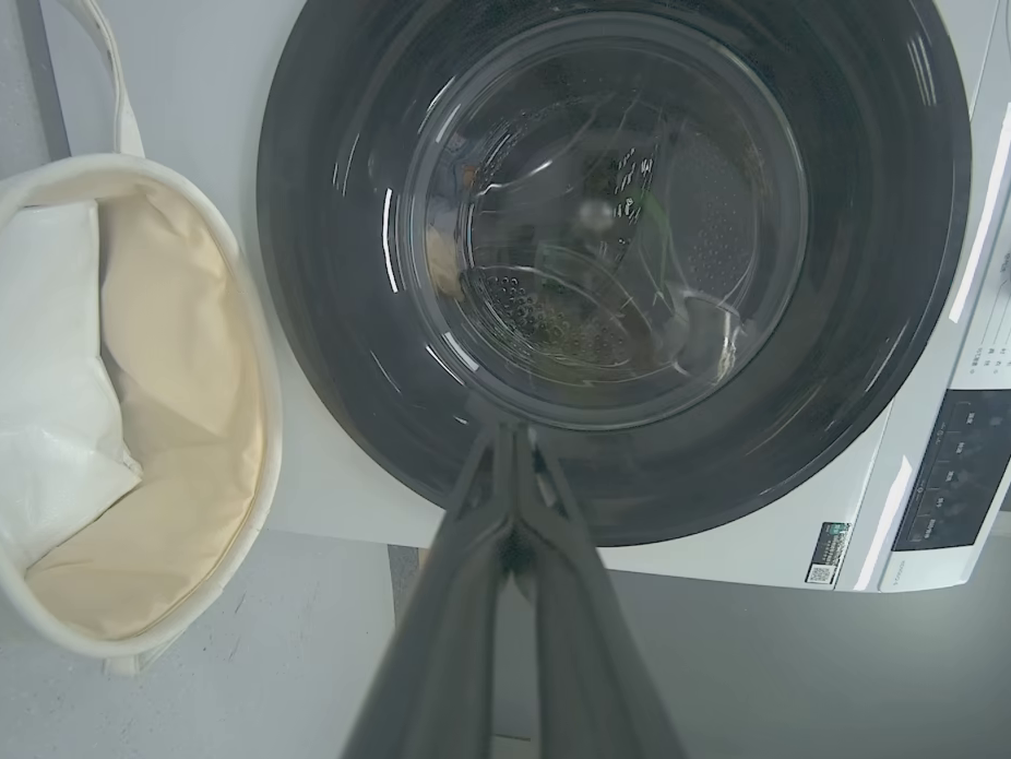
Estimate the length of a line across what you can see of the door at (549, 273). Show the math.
Real span ≈ 48.6 cm
Endpoints: (269, 273), (951, 273)
Apparent span = 951 - 269 = 682 px
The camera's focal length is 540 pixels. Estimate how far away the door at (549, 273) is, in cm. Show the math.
Depth = focal length × real span / apparent span = 540 × 48.6 / 682 = 38.5 cm
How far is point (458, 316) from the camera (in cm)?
47.0
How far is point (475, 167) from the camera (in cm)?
43.6
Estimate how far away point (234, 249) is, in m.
0.412
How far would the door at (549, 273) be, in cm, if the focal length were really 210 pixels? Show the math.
Depth = focal length × real span / apparent span = 210 × 48.6 / 682 = 15.0 cm
